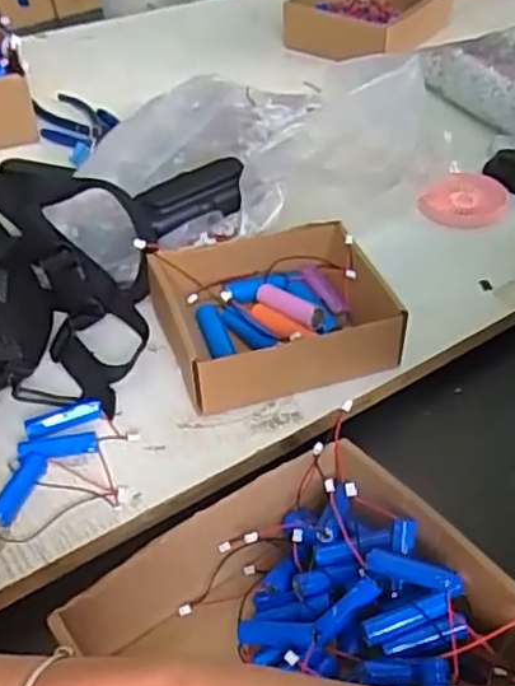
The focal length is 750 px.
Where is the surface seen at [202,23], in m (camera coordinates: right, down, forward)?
(-0.070, -0.462, 1.214)

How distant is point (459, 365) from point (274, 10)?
721 millimetres

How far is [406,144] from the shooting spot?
25.16 inches

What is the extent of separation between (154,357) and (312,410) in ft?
0.453

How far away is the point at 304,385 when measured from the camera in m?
0.557

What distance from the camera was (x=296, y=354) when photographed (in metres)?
0.537

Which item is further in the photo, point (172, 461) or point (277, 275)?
point (277, 275)

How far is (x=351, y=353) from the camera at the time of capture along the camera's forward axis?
552mm

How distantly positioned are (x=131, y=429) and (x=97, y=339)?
0.133 meters

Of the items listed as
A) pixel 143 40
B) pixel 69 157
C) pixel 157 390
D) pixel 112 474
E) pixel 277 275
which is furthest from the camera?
pixel 143 40

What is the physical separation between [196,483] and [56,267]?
0.226 metres

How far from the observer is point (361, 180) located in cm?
61.5

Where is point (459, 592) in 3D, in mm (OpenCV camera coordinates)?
(118, 146, 411)

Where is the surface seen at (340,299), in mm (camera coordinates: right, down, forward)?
(68, -33, 606)

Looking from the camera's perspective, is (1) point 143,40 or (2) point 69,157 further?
(1) point 143,40

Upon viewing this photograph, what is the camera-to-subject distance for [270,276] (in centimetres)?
63.4

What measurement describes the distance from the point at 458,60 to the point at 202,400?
1.943 ft

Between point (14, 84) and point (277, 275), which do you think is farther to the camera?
point (14, 84)

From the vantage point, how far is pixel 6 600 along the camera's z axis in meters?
0.448

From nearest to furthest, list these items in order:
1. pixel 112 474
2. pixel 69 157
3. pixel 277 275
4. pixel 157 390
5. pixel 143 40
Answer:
pixel 112 474
pixel 157 390
pixel 277 275
pixel 69 157
pixel 143 40

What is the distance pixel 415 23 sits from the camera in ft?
3.224

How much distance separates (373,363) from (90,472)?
216mm

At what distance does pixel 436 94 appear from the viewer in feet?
3.105
